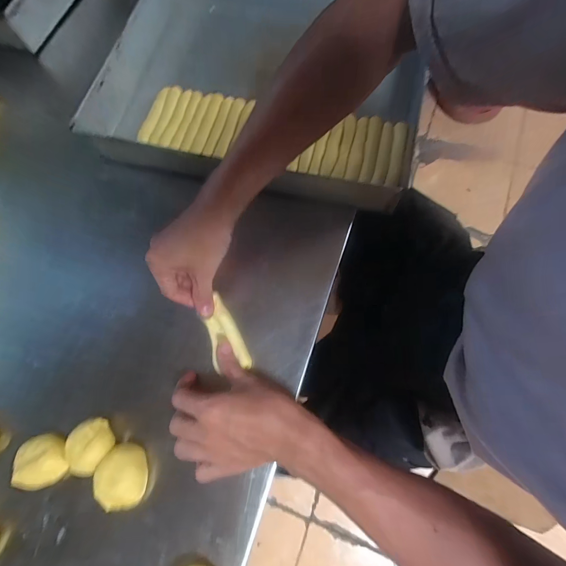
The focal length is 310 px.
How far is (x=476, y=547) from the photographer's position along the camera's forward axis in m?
0.214

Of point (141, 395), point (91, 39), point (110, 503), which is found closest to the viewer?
point (110, 503)

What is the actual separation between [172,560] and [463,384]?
318mm

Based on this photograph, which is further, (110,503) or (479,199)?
(479,199)

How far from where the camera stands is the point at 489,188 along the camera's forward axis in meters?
1.326

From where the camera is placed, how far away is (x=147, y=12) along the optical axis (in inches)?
17.75

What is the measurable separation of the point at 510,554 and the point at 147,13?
0.718 metres

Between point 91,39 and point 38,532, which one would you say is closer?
point 38,532

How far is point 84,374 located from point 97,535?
15.3cm

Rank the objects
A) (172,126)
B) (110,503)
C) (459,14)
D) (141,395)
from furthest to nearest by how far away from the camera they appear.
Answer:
(172,126) > (141,395) > (110,503) > (459,14)

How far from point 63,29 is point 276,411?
0.672 metres

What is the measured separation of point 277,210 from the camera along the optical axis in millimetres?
405

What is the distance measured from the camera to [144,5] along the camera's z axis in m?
0.441

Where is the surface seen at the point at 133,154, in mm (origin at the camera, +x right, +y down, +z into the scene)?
(-185, -159, 386)

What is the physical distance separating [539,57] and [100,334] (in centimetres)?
44.8

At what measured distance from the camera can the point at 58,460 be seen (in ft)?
0.984

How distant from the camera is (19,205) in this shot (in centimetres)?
42.0

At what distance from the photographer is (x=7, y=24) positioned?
1.462 ft

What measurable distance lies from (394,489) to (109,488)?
25.4 cm

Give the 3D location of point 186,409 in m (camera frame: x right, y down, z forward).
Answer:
(-0.087, 0.115, 0.283)

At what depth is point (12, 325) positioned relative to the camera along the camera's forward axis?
359 mm

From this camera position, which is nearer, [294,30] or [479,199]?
[294,30]

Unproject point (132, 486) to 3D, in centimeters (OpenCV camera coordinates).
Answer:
(-14.0, 19.0, 29.1)
